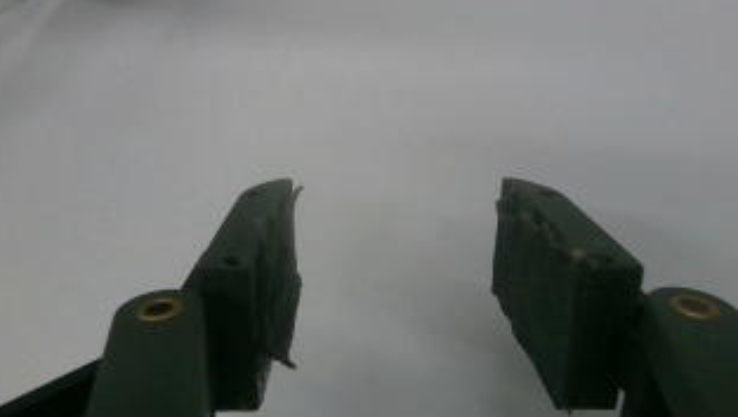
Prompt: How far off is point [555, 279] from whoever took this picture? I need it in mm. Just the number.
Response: 76

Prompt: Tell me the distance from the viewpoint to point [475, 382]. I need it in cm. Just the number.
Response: 11.3

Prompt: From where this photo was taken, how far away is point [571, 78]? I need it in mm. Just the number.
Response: 153

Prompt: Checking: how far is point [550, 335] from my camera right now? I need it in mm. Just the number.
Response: 78

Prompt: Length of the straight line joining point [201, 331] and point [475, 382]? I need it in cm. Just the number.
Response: 7.0

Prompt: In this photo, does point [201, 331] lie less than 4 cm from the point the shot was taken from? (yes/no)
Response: No.

